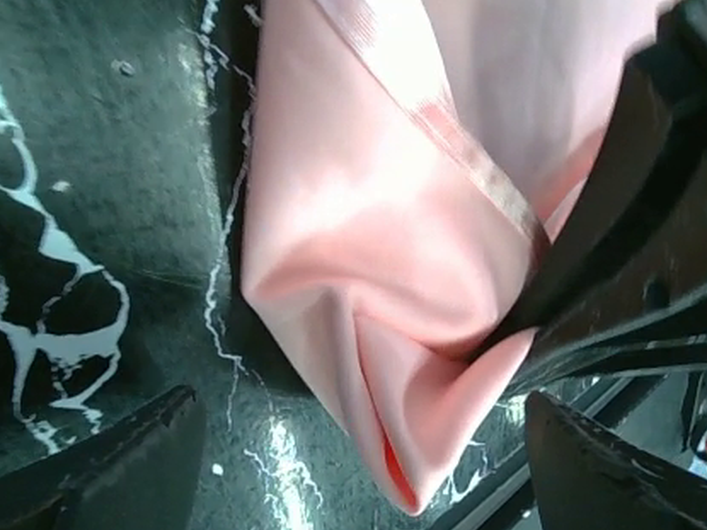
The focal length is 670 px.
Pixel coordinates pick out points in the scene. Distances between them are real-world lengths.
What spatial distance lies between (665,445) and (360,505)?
30.6 centimetres

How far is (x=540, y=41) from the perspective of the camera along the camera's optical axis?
22.4 centimetres

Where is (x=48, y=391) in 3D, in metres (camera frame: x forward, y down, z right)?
(0.137, 0.026, -0.063)

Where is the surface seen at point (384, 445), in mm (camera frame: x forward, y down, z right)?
(165, 46, 8)

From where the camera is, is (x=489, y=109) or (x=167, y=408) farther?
(x=489, y=109)

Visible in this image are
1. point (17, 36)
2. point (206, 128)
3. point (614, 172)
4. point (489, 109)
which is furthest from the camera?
point (489, 109)

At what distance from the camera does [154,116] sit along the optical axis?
141 mm

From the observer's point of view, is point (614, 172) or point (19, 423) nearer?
point (19, 423)

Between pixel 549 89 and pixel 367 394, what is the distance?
13.2cm

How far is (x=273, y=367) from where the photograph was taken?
0.179m

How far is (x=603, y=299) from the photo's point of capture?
178 mm

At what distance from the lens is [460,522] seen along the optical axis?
10.83 inches

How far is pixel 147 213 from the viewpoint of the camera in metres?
0.144

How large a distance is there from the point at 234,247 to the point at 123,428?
60 millimetres

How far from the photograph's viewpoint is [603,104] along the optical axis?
258 mm

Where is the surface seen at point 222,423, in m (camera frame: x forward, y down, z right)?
(0.171, 0.041, -0.034)

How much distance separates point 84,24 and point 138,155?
2.6 cm

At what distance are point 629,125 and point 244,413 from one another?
0.121 meters

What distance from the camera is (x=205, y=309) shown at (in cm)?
16.0

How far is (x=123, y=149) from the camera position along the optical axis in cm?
13.8

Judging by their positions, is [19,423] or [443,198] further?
[443,198]

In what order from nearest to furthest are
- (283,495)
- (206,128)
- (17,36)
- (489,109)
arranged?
1. (17,36)
2. (206,128)
3. (283,495)
4. (489,109)

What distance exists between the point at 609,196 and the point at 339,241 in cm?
7.1
